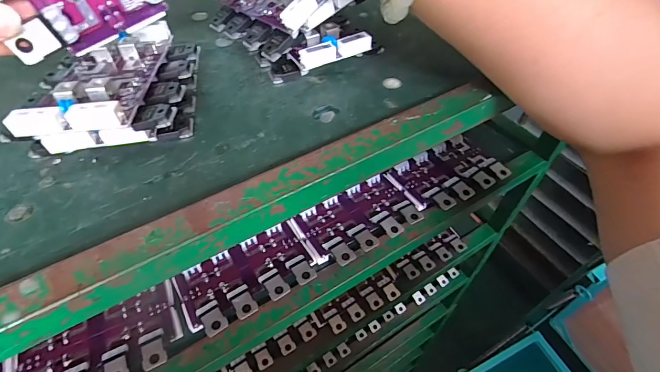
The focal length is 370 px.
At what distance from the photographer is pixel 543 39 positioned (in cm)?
18.6

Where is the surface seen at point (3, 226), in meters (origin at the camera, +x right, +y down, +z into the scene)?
(-0.158, 0.019, 0.177)

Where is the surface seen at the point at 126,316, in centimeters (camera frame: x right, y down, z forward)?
(-15.2, 9.8, 27.4)

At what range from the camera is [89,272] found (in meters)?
0.151

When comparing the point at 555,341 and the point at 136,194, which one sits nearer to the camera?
the point at 136,194

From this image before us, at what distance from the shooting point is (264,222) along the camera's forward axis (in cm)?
18.1

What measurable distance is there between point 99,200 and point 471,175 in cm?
30.4

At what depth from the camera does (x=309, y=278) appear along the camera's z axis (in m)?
0.283

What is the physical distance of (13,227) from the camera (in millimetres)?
176

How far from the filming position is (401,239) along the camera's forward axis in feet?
1.059

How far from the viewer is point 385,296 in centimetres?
42.4

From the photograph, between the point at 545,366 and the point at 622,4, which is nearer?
the point at 622,4

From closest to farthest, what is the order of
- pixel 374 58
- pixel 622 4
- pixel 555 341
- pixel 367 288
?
1. pixel 622 4
2. pixel 374 58
3. pixel 367 288
4. pixel 555 341

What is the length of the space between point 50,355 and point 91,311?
0.155 m

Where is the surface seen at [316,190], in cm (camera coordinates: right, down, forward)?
(-0.7, 0.2, 18.8)

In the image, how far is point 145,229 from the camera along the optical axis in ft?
0.538

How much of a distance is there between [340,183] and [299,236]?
0.452ft

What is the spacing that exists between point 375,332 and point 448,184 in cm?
29.5

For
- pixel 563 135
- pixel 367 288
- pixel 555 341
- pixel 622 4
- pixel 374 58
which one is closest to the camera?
pixel 622 4

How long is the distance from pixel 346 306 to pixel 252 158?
268mm

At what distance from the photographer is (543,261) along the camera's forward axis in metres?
1.351

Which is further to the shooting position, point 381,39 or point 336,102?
point 381,39

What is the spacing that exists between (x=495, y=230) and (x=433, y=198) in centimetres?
21.6
